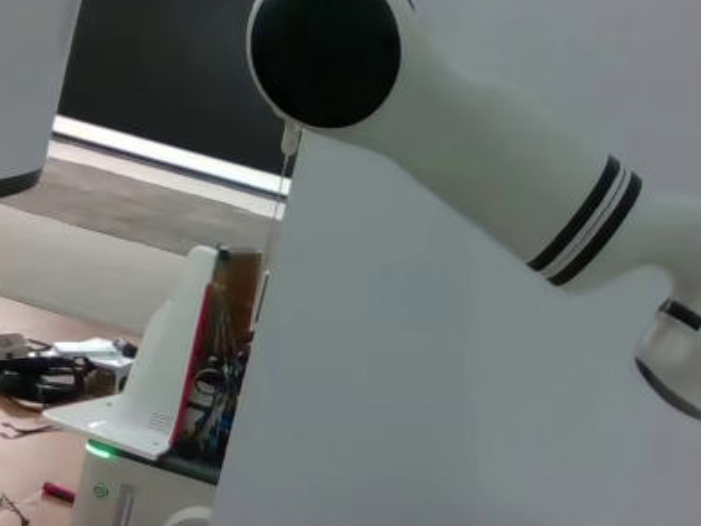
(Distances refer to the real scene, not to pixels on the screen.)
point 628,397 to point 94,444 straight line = 1.53 m.
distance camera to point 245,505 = 0.83 m.
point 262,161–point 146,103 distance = 0.52 m.
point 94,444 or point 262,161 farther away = Point 262,161.
